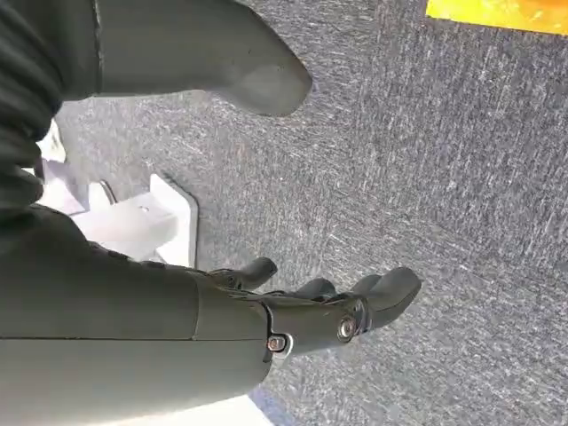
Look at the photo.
Operator: Of the two, pixel 355,388 and pixel 484,178, which one is farther back?
Robot: Pixel 355,388.
Operator: Between pixel 557,235 and pixel 430,128, which is at greater depth?
Robot: Pixel 430,128.
Operator: i need the depth for pixel 257,236
No need to be exact.
Robot: 978mm.
Operator: What depth does the camera see pixel 145,185 at? No need to be exact.
Robot: 1415mm.
Operator: Determine the distance from pixel 257,236 to pixel 145,185. No need to be exact.
Robot: 633mm.
Operator: Give the 3D distance separating pixel 557,235 and pixel 430,128. No need to be exact.
Robot: 234mm.
